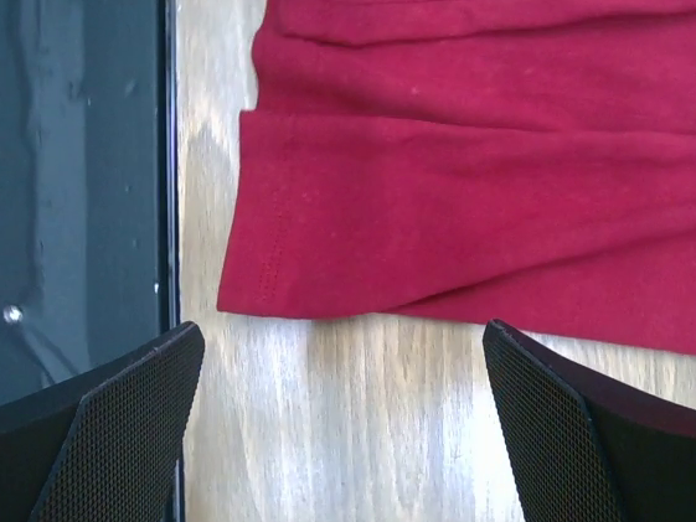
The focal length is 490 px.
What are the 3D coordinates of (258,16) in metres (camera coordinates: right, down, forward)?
(-0.044, -0.122, 0.243)

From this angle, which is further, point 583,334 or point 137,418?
point 583,334

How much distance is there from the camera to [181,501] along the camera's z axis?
0.24 m

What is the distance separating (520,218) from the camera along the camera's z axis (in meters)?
0.22

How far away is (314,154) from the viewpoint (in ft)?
0.76

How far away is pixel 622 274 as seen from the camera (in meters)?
0.22

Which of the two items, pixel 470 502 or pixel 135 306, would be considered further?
pixel 135 306

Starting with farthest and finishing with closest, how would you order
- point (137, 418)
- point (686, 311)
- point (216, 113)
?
point (216, 113) > point (686, 311) > point (137, 418)

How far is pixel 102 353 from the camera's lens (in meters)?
0.25

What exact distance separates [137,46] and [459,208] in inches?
7.21

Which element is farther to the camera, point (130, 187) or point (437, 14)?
point (130, 187)

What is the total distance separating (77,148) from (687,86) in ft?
0.98

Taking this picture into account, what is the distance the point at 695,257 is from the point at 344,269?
6.25 inches

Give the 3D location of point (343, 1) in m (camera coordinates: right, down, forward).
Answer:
(-0.002, -0.124, 0.234)

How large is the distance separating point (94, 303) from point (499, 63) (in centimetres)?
23.2

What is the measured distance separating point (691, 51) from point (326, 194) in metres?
0.18

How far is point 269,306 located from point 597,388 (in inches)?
6.04

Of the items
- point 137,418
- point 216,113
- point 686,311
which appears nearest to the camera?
point 137,418

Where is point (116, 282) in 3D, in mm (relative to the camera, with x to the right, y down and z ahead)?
(-118, 11, 250)

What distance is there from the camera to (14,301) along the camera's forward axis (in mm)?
253

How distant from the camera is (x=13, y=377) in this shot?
252 millimetres

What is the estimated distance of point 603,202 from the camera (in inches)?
8.54

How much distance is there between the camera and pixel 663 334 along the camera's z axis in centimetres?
21.6
